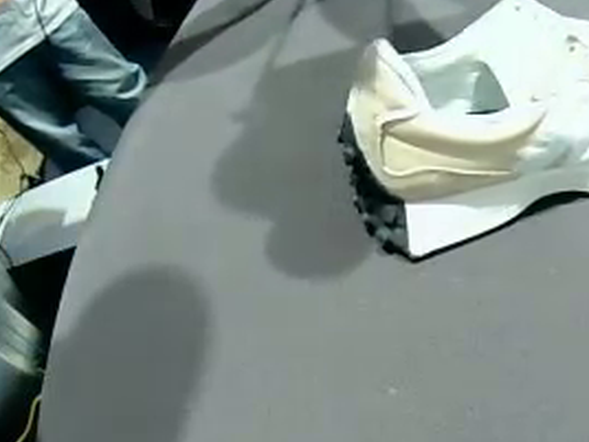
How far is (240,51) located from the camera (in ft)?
1.748

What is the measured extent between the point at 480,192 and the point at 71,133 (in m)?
1.344

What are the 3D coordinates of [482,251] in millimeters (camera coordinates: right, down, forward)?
(113, 17, 265)

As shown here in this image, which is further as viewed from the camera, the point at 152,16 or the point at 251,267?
the point at 152,16

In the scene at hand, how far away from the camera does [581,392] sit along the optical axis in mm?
191

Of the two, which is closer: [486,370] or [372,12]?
[486,370]

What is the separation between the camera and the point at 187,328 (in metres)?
0.292

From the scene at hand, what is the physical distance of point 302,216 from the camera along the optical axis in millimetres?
325

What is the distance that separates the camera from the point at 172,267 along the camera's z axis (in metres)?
0.331

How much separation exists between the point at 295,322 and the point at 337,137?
16.4 centimetres

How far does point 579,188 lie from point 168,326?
28.5 cm

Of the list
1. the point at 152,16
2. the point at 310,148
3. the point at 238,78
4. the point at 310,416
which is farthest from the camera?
the point at 152,16

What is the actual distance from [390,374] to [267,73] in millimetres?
349

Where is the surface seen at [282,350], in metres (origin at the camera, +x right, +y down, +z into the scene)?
(-0.008, 0.073, 0.261)

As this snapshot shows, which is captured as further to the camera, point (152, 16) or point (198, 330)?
point (152, 16)

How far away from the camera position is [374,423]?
0.713 feet

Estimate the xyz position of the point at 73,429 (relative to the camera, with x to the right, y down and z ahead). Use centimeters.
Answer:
(-16.0, 12.6, 27.0)

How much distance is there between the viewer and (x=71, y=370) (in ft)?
0.991

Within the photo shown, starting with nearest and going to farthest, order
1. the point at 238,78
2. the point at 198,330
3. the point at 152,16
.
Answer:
the point at 198,330 → the point at 238,78 → the point at 152,16

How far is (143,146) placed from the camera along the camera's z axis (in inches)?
17.85

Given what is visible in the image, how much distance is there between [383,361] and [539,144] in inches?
5.87

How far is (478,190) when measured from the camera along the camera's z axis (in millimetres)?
262

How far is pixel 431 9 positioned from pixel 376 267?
0.371 m
